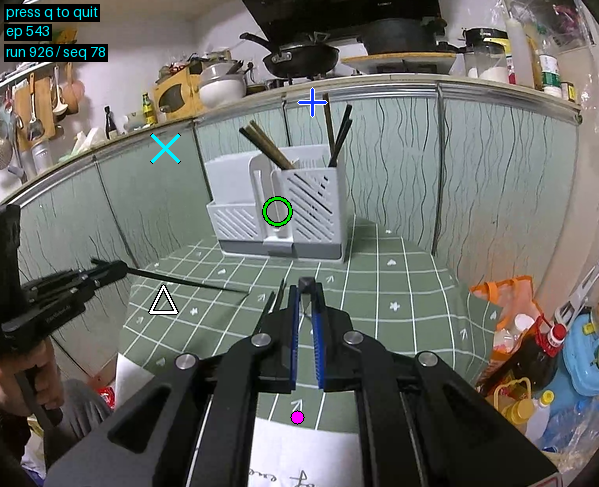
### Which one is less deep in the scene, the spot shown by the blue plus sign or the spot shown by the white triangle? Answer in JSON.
{"result": "spot shown by the white triangle"}

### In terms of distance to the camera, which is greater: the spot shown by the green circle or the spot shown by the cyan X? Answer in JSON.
{"result": "spot shown by the cyan X"}

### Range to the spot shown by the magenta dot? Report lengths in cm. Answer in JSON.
{"result_cm": 19.6}

